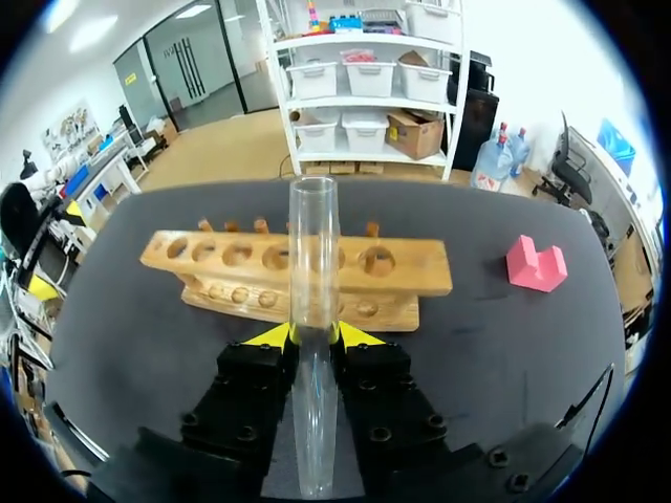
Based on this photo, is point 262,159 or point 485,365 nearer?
point 485,365

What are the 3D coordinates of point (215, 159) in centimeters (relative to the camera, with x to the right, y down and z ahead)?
(-112.6, -89.2, 203.3)

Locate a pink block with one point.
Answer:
[536,264]

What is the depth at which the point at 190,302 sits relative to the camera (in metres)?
0.203

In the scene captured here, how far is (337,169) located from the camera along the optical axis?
1559 mm

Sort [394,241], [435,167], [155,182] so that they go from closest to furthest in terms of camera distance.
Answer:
1. [394,241]
2. [435,167]
3. [155,182]

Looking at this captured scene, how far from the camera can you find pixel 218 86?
246.5cm

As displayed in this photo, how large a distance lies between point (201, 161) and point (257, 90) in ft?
4.890

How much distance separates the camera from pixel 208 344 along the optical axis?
0.601ft

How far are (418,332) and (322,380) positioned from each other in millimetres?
124

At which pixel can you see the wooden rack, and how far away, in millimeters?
(242, 268), 132 millimeters

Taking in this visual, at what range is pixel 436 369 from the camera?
150mm

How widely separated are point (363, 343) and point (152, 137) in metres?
3.901

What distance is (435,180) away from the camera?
4.714ft

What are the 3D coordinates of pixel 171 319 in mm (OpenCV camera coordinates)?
(-173, 86, 201)

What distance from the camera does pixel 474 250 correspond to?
215 millimetres

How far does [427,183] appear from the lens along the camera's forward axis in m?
0.290

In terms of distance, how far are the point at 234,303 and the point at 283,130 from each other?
2.459 metres

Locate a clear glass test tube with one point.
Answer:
[315,313]

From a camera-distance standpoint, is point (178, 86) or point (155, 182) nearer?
point (155, 182)
